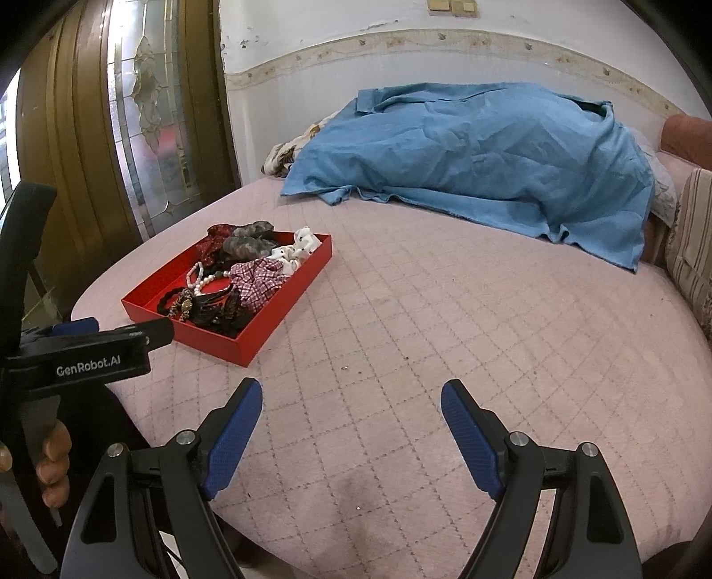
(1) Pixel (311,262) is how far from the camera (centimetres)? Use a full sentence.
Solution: Looking through the camera, pixel (311,262) is about 34.9 centimetres away.
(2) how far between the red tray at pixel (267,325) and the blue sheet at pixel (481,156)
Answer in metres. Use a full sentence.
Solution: The distance from the red tray at pixel (267,325) to the blue sheet at pixel (481,156) is 0.559 metres.
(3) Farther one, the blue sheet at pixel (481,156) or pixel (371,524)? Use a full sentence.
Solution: Ranking the blue sheet at pixel (481,156) and pixel (371,524) by depth, the farther comes out as the blue sheet at pixel (481,156).
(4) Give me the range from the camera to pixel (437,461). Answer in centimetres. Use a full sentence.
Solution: Looking through the camera, pixel (437,461) is about 16.7 centimetres away.
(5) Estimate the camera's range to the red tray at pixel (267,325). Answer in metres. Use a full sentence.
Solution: Seen from the camera, the red tray at pixel (267,325) lies at a depth of 0.272 metres.
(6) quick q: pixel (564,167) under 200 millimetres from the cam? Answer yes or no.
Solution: no
